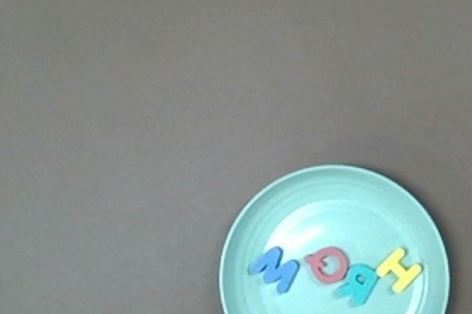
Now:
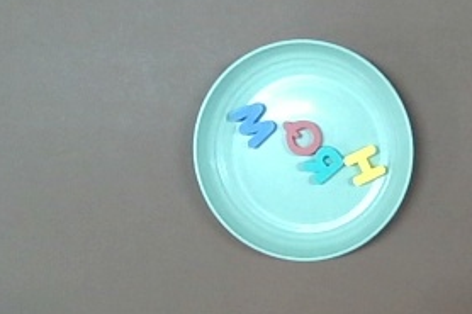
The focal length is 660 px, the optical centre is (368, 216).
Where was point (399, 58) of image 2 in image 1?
[394, 154]
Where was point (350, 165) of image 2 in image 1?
[385, 275]
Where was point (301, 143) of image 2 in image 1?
[328, 271]
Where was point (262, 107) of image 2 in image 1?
[278, 250]
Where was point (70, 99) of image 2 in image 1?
[91, 309]
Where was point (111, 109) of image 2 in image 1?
[133, 305]
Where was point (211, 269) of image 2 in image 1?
out of view
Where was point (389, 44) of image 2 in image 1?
[379, 145]
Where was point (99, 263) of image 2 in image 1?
out of view
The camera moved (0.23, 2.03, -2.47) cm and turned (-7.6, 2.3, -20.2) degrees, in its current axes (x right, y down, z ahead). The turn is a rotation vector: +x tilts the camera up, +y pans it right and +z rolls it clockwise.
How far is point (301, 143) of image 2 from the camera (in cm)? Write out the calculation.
Match in image 1: (328, 271)
Lens distortion: small
Without the rotation = (328, 271) rotated by (7.6, -2.3, 20.2) degrees = (301, 163)
Shift in y = 163 - 143 = 20 px
Pixels from centre = 163 - 216 = -53 px
Depth = (focal length · move down - pixels from centre · move ahead) / shift = (660 · 2.03 - (-53) · (-2.47)) / 20 = (1339.8 - 130.91) / 20 = 1208.89 / 20 = 60.4 cm
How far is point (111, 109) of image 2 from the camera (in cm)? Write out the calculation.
Match in image 1: (133, 305)
Lens distortion: small
Without the rotation = (133, 305) rotated by (7.6, -2.3, 20.2) degrees = (102, 127)
Shift in y = 127 - 109 = 18 px
Pixels from centre = 127 - 216 = -89 px
Depth = (focal length · move down - pixels from centre · move ahead) / shift = (660 · 2.03 - (-89) · (-2.47)) / 18 = (1339.8 - 219.83) / 18 = 1119.97 / 18 = 62.2 cm
